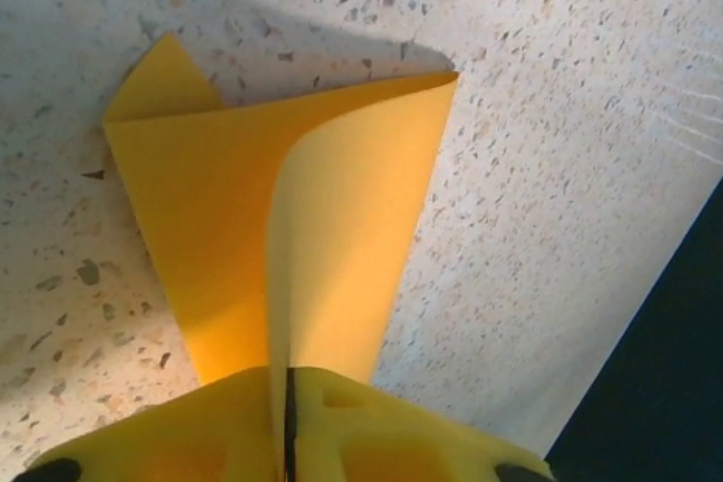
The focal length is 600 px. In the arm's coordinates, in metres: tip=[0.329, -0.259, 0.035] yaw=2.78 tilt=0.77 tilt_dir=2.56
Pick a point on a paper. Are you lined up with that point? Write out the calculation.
Paper: pixel (275, 207)
Spot straight below the gripper: (207, 321)
Gap right in the picture ≈ 0.015 m
Gap up in the picture ≈ 0.020 m
Picture right, in the arm's axes = (cos(yaw), sin(yaw)) = (cos(2.78), sin(2.78)) = (-0.935, 0.354)
Picture up, in the arm's axes = (-sin(yaw), cos(yaw)) = (-0.354, -0.935)
Move = gap right × picture right + gap up × picture up = 0.015 × (-0.935, 0.354) + 0.020 × (-0.354, -0.935) = (-0.021, -0.013) m
New position = tip + move = (0.329, -0.259) + (-0.021, -0.013) = (0.308, -0.272) m
Length of the move = √((-0.021)² + (-0.013)²) = 0.025 m
Lined up (within 0.02 m)? 0.025 ≥ 0.02, so no
